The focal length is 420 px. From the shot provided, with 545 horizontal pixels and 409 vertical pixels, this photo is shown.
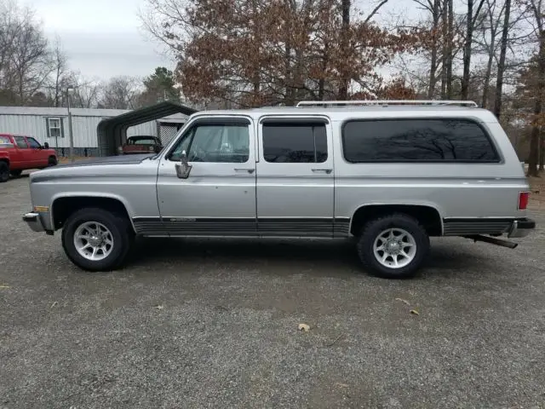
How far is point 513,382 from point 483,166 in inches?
99.5

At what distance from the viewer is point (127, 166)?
16.3ft

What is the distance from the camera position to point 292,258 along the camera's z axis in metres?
5.77

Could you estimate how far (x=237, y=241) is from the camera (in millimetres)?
6648

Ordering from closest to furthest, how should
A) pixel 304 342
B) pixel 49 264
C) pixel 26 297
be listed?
pixel 304 342, pixel 26 297, pixel 49 264

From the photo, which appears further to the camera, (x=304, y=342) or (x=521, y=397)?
(x=304, y=342)

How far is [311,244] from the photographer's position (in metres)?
6.55

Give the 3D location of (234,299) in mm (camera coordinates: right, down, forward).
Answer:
(-394, 987, 4320)

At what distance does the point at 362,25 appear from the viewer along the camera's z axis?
12.3 meters

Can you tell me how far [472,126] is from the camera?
4.76m

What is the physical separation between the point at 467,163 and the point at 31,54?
47164 mm

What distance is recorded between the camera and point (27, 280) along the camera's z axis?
4.91 meters

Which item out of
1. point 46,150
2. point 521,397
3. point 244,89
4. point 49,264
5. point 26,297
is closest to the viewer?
point 521,397

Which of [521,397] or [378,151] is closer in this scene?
[521,397]

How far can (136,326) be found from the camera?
371cm

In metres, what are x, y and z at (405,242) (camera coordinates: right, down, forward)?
(1.59, 0.45, 4.96)

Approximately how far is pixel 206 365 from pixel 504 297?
3286 millimetres

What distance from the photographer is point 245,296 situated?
4.39 m

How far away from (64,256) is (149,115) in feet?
52.1

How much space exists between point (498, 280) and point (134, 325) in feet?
13.7

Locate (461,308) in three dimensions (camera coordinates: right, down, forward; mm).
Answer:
(1898, 1037, 4164)

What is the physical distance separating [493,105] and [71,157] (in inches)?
908

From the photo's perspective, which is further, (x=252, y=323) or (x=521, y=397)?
(x=252, y=323)
